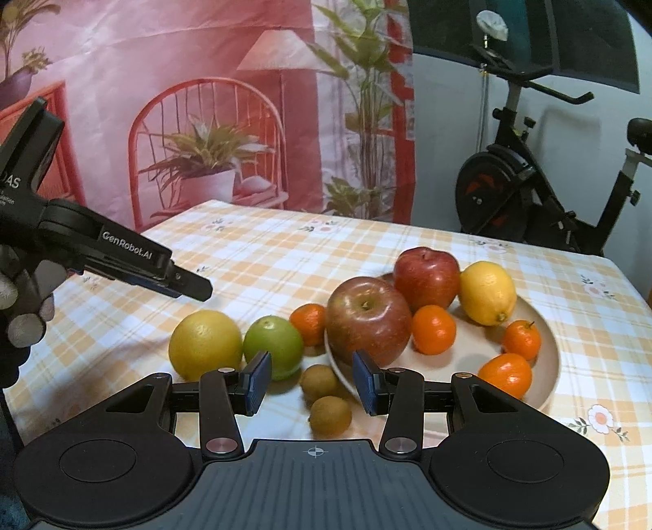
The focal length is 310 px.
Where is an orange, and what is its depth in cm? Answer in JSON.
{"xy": [433, 326], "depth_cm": 21.4}
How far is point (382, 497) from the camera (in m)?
0.043
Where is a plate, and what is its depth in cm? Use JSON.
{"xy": [476, 345], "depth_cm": 22.9}
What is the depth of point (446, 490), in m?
0.042
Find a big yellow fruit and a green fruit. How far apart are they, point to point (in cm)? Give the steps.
Big yellow fruit: pixel (487, 291), depth ~ 22.5 cm
Green fruit: pixel (270, 334), depth ~ 20.9 cm
Difference in the image plane ~ 17.9 cm
Depth difference = 22.5 - 20.9 = 1.6 cm
Total distance = sqrt(difference in the image plane**2 + depth difference**2) = sqrt(17.9**2 + 1.6**2) = 18.0 cm
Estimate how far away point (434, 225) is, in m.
1.523
